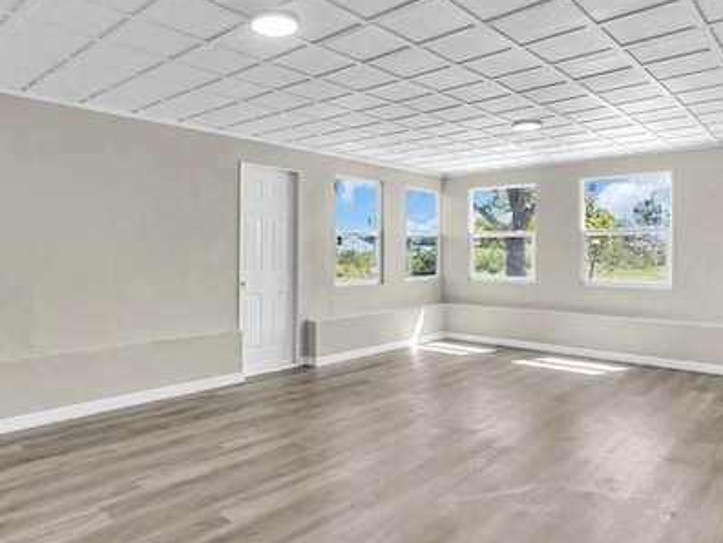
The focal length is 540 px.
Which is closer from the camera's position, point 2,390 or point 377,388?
point 2,390

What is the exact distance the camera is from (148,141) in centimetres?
470

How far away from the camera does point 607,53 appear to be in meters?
3.45

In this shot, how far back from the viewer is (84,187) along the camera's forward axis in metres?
4.27

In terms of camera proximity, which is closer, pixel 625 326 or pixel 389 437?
pixel 389 437

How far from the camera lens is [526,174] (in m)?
7.92

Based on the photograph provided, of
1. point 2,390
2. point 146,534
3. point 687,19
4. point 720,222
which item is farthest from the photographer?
point 720,222

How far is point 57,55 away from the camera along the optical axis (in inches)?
122

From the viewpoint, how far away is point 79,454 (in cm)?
343

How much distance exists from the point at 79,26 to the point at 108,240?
84.4 inches

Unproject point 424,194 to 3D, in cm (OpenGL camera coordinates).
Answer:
(91, 118, -840)

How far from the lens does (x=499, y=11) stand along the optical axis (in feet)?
9.12

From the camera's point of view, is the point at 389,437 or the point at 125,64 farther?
the point at 389,437

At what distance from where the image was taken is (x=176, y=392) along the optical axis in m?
4.94

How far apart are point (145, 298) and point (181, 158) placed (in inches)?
54.3

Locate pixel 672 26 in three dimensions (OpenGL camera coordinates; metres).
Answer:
(1.63, 1.31, -3.09)

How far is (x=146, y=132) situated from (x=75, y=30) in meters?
1.99

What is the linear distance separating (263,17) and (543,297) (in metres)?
6.25

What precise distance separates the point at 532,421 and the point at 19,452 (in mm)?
3783

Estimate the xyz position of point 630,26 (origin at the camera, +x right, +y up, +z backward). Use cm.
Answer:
(141, 131, -306)

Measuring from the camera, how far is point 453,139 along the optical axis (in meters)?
5.86

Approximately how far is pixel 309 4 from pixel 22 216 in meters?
2.83

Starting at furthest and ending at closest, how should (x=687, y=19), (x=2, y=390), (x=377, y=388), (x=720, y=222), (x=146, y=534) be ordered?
1. (x=720, y=222)
2. (x=377, y=388)
3. (x=2, y=390)
4. (x=687, y=19)
5. (x=146, y=534)
